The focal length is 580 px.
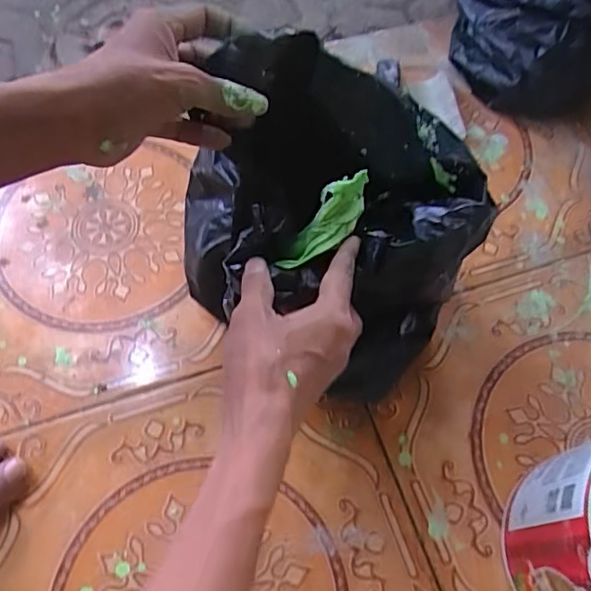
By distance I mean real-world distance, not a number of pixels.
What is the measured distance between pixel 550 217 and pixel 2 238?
0.62m

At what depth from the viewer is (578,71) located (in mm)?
705

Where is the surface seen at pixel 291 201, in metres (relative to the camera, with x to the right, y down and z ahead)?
(-0.003, -0.076, 0.472)

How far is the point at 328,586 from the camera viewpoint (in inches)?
19.82

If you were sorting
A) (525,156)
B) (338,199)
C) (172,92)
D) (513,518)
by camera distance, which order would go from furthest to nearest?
(525,156) → (513,518) → (338,199) → (172,92)

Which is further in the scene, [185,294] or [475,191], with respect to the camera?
[185,294]

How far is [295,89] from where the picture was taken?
0.43 meters

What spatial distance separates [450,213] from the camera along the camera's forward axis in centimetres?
43.5

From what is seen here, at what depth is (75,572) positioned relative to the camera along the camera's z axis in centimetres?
50.0

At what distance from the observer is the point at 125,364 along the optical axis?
0.58m

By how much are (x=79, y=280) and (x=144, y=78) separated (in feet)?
1.11

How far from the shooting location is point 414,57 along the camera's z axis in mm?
806

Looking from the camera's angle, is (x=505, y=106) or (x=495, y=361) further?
(x=505, y=106)

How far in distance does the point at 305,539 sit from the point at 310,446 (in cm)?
8.1

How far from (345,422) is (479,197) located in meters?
0.25

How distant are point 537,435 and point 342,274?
311 mm

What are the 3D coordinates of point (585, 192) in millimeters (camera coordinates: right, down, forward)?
(352, -125, 710)

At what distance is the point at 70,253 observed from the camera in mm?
631

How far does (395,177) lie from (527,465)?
1.003 ft

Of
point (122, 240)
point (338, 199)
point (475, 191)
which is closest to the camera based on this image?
point (338, 199)

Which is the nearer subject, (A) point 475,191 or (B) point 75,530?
(A) point 475,191

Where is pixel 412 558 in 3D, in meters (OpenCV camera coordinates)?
(0.103, 0.231, 0.514)

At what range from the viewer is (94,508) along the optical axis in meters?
0.52
